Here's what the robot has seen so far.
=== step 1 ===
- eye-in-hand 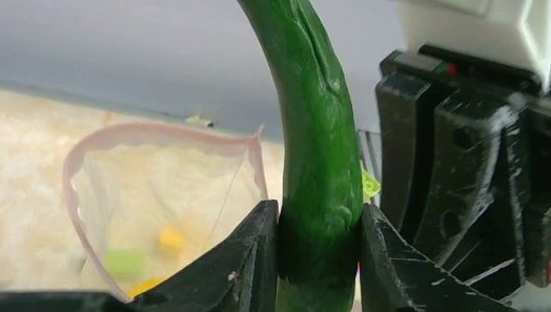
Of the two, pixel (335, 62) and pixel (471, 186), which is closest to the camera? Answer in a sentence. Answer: It's pixel (335, 62).
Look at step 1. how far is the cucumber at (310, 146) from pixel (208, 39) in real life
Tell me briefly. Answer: 547mm or so.
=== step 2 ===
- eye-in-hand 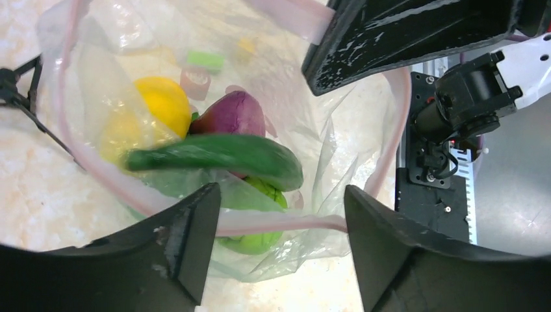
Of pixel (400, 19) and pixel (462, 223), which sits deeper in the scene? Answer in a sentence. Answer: That's pixel (462, 223).
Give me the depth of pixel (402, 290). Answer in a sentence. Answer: It's about 75mm away.
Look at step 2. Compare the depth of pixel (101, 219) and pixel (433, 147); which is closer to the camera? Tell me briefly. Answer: Closer: pixel (101, 219)
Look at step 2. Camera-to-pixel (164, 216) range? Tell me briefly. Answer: Somewhere near 97mm.
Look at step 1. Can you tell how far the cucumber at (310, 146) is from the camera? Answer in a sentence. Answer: It's roughly 119mm from the lens.
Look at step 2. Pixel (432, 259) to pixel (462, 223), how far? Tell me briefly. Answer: Straight line: 442mm.
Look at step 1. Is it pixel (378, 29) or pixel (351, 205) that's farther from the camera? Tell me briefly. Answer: Pixel (378, 29).
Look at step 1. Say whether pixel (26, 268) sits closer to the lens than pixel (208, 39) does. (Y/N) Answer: Y.
